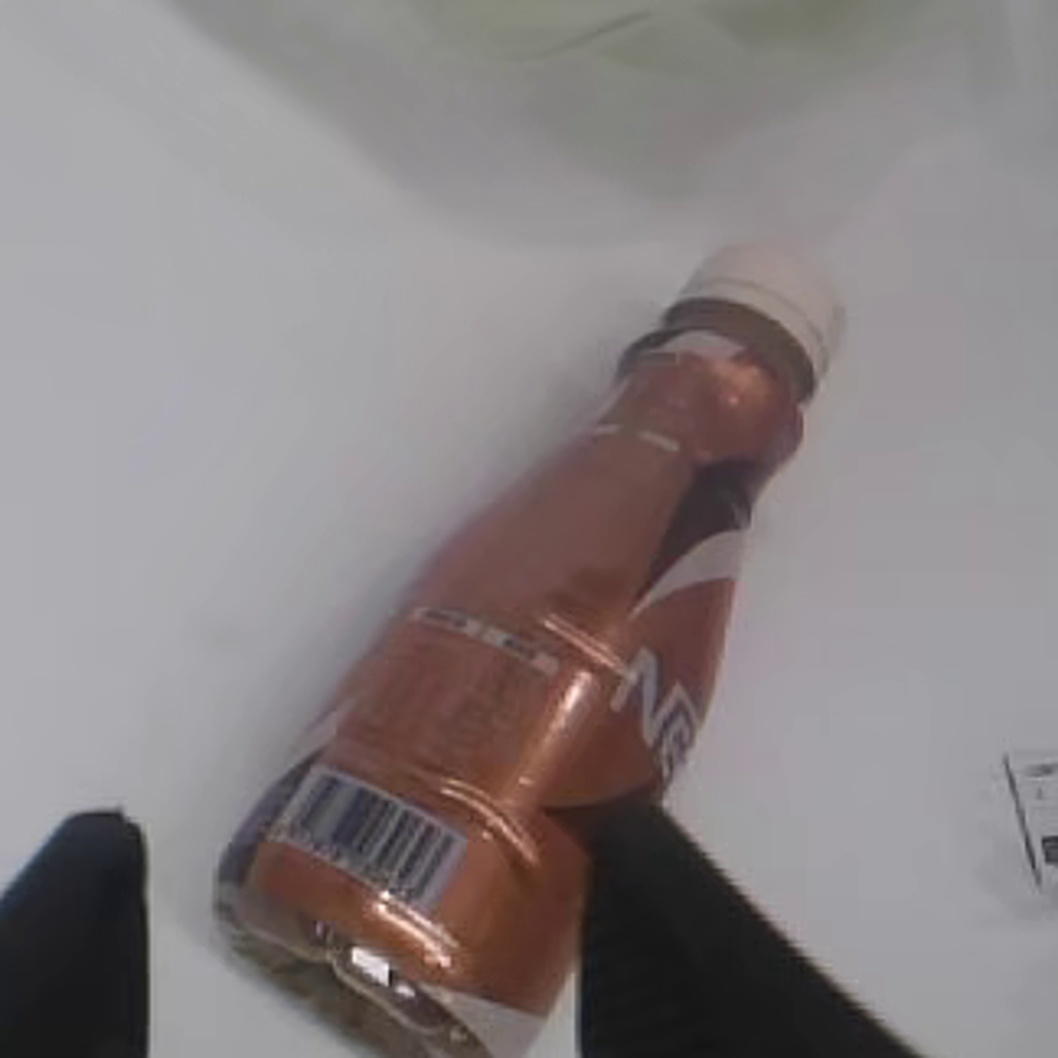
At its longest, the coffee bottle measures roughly 16.1 centimeters.
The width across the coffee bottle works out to 5.3 centimeters.
